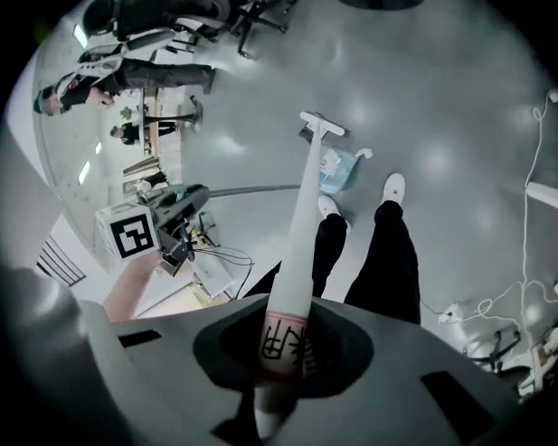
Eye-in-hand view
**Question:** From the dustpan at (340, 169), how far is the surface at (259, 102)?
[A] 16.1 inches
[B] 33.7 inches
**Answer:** B

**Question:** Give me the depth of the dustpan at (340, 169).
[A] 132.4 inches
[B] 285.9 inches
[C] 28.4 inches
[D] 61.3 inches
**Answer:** C

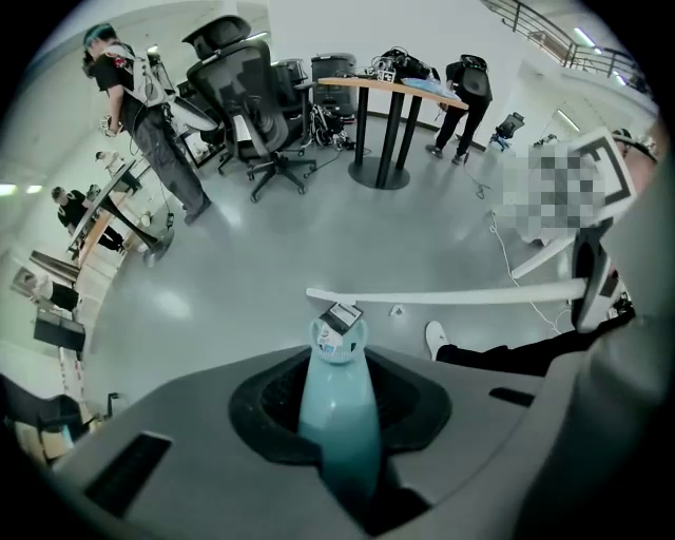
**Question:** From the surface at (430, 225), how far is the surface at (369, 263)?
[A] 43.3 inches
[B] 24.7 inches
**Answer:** B

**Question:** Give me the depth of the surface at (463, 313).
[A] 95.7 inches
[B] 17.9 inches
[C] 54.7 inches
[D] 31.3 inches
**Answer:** D

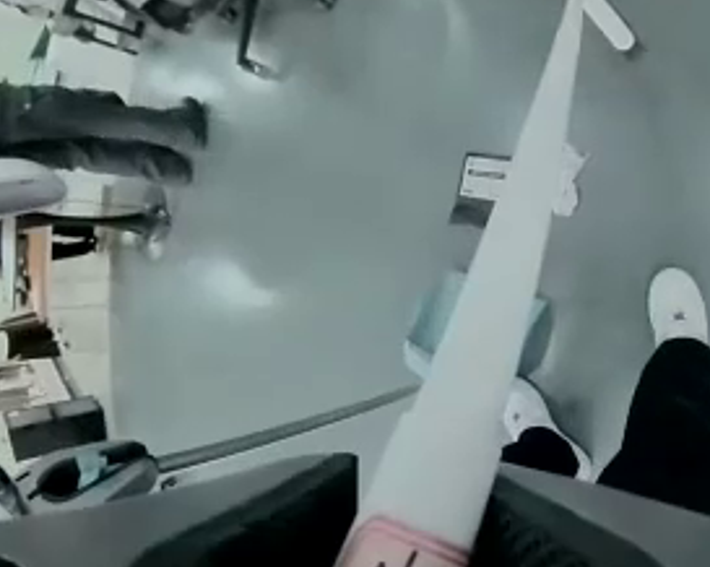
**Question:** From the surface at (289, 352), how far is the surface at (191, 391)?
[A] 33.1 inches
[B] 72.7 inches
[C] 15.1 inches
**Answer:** A

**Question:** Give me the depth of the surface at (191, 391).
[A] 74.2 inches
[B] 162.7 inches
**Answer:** A

